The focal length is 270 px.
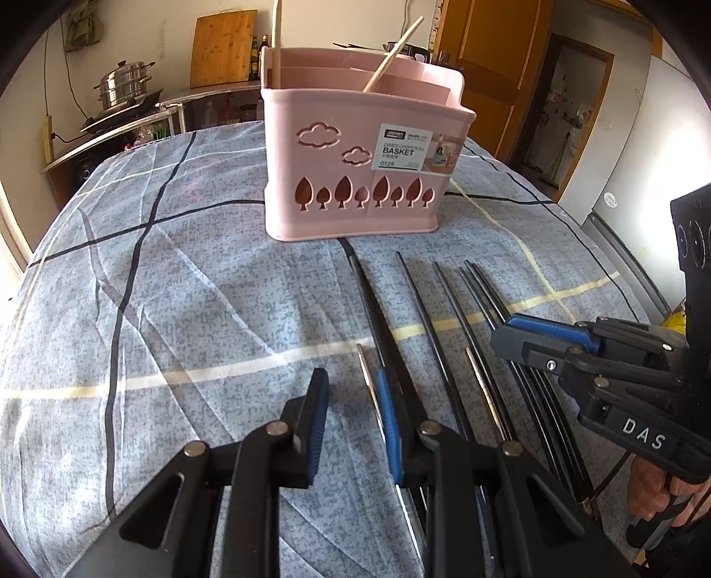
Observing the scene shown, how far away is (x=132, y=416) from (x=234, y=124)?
18.86 inches

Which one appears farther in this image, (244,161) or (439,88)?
(244,161)

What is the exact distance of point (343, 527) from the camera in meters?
0.088

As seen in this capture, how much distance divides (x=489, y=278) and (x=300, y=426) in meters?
0.178

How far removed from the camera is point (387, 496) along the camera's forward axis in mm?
98

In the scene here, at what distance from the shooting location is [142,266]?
0.158 metres

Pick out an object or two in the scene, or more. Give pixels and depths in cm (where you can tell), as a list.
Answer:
- steel pot (125,85)
- cutting board (222,49)
- pink divided basket (356,160): 16.0 cm

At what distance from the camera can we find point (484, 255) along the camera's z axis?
0.210m

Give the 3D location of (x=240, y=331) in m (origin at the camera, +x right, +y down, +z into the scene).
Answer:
(-0.060, 0.014, 0.140)

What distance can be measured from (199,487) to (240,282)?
0.127 meters

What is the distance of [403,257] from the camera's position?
0.193m

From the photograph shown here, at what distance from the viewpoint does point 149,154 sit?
29.6 cm

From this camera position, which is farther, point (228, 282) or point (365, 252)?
point (365, 252)

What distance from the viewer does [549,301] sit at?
18.8 centimetres

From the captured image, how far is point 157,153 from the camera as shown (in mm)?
296

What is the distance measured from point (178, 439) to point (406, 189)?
0.214m

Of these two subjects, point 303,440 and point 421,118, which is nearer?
point 303,440

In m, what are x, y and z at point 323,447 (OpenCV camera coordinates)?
(-0.013, 0.063, 0.110)
